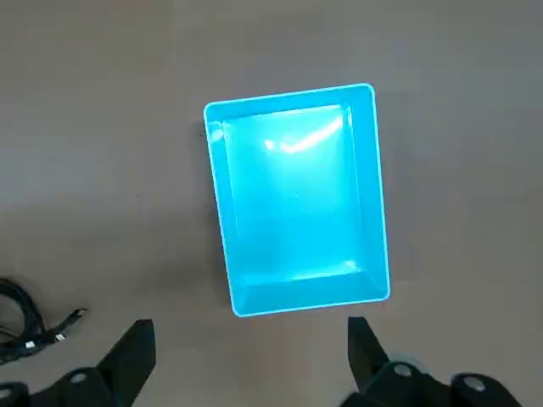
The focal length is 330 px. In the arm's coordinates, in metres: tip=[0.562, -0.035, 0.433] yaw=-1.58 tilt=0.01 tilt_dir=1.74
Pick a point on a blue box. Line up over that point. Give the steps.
Blue box: pixel (294, 156)
Spot straight below the gripper: (271, 207)
Error right in the image ≈ 0.041 m
Error up in the image ≈ 0.087 m
Image right, in the arm's axes = (cos(yaw), sin(yaw)) = (cos(-1.58), sin(-1.58)) = (-0.009, -1.000)
Image up, in the arm's axes = (-sin(yaw), cos(yaw)) = (1.000, -0.009)
Move = error right × image right + error up × image up = 0.041 × (-0.009, -1.000) + 0.087 × (1.000, -0.009) = (0.087, -0.042) m
Goal = tip + move = (0.562, -0.035) + (0.087, -0.042) = (0.649, -0.077) m
Distance to move = √(0.087² + (-0.042)²) = 0.097 m
Already lined up (within 0.02 m)? 0.097 ≥ 0.02, so no
